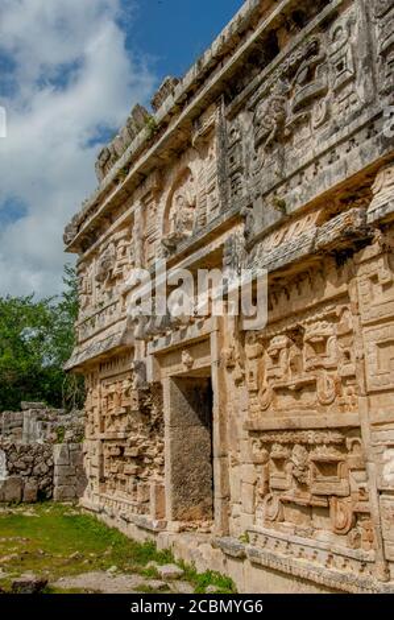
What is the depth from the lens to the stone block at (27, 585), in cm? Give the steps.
Opposite edges: (11, 584), (47, 585)
True span parallel to the image plane ≈ 32.1 cm
Apparent span = √((47 − 11)² + (585 − 584)²) = 36 px
Focal length ≈ 630 px
Distance from the camera = focal length × true span / apparent span = 630 × 32.1 / 36 = 561.8 cm
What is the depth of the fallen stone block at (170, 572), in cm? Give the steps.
Opposite edges: (157, 571), (183, 571)
True span parallel to the image plane ≈ 27.1 cm
Apparent span = 183 − 157 = 26 px
Distance from the camera = focal length × true span / apparent span = 630 × 27.1 / 26 = 656.7 cm
